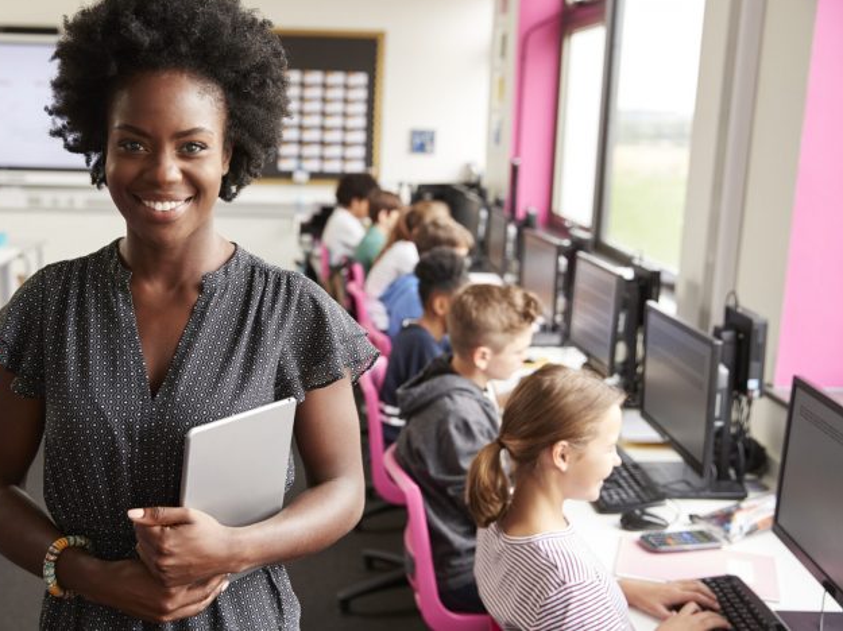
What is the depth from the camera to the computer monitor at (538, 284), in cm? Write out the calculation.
Edge pixels: (548, 232), (546, 326)
True size parallel to the image plane ≈ 39.9 cm
Size in the image = sqrt((548 - 546)^2 + (326 - 232)^2) = 94 px
Focal length ≈ 960 px
Distance from the camera = focal length * true size / size in the image = 960 * 39.9 / 94 = 407.5 cm
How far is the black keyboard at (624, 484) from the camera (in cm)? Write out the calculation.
Edge pixels: (626, 452), (597, 512)
True size parallel to the image plane ≈ 16.4 cm
Size in the image = sqrt((626 - 597)^2 + (512 - 452)^2) = 67 px
Distance from the camera = focal length * true size / size in the image = 960 * 16.4 / 67 = 235.0 cm
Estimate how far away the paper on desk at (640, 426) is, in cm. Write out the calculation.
Edge pixels: (621, 438), (665, 439)
True size parallel to the image plane ≈ 13.4 cm
Size in the image = sqrt((665 - 621)^2 + (439 - 438)^2) = 44 px
Distance from the camera = focal length * true size / size in the image = 960 * 13.4 / 44 = 292.4 cm
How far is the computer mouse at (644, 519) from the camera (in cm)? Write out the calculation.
Edge pixels: (620, 525), (668, 522)
True size parallel to the image plane ≈ 11.3 cm
Size in the image = sqrt((668 - 620)^2 + (525 - 522)^2) = 48 px
Distance from the camera = focal length * true size / size in the image = 960 * 11.3 / 48 = 226.0 cm
